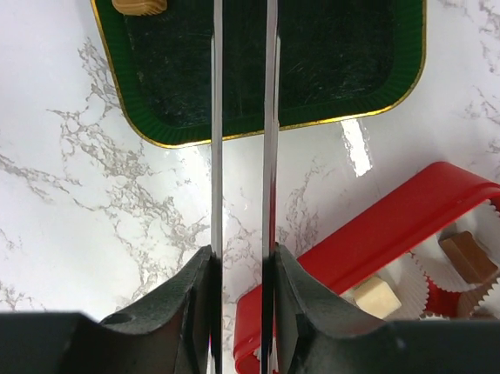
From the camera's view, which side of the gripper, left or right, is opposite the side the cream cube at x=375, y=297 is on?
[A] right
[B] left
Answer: B
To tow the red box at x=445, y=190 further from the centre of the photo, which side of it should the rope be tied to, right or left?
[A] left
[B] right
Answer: B
